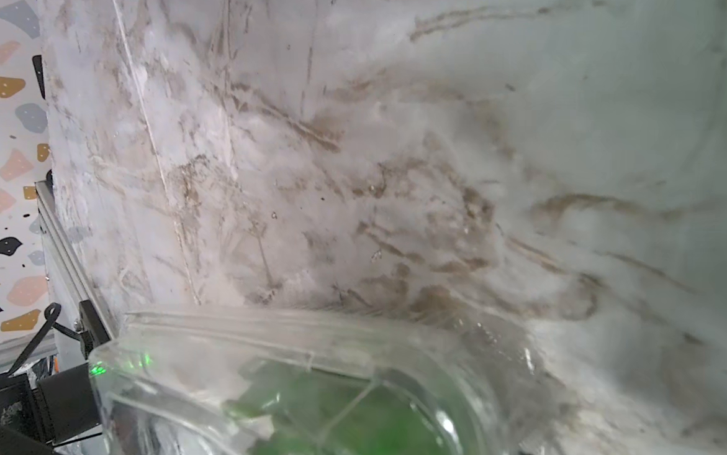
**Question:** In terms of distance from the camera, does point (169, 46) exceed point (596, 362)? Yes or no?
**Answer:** yes

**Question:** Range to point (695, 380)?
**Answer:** 9.2 cm

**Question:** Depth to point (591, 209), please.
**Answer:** 10.1 cm

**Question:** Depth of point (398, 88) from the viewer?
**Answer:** 13.5 cm

